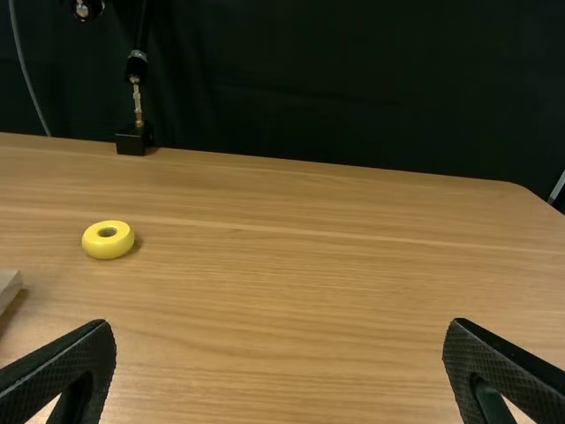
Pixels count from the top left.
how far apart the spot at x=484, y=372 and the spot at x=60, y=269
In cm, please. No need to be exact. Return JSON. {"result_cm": 36}
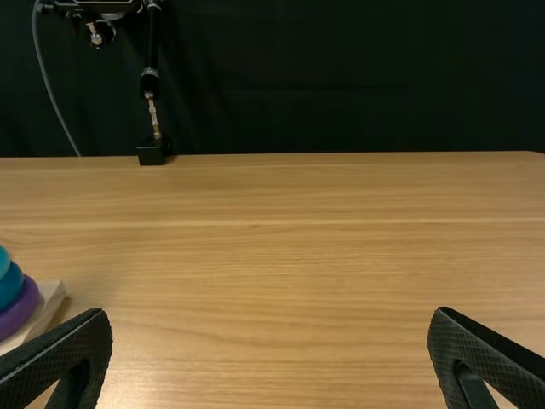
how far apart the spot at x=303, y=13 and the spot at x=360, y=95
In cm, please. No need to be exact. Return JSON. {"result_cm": 19}
